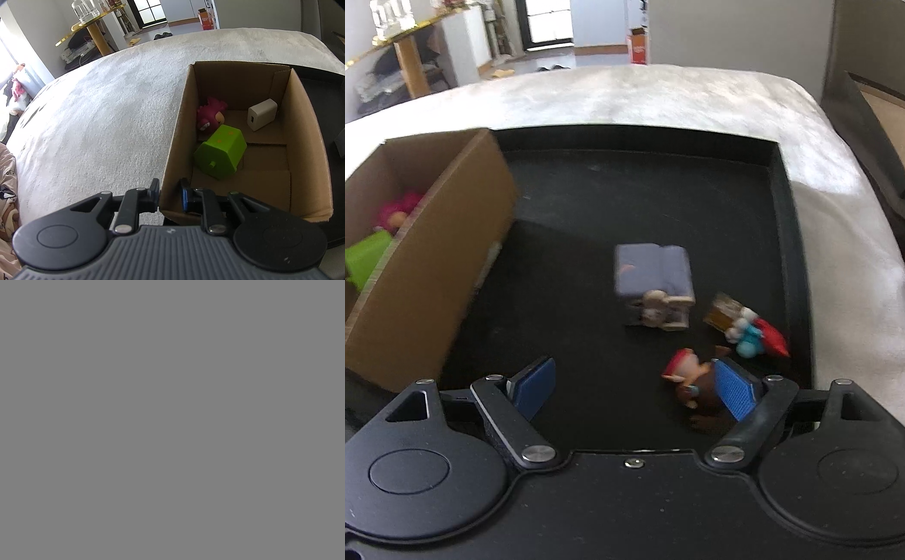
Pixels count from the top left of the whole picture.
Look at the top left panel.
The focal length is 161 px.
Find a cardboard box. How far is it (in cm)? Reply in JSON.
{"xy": [302, 129], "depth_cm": 13.7}
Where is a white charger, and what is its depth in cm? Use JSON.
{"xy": [262, 114], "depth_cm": 19.0}
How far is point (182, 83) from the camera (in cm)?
34.3
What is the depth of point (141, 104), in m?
0.340
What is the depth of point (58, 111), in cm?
51.8
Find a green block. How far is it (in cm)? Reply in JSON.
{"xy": [220, 155], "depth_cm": 16.6}
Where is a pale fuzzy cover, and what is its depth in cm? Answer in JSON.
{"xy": [97, 118], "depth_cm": 36.9}
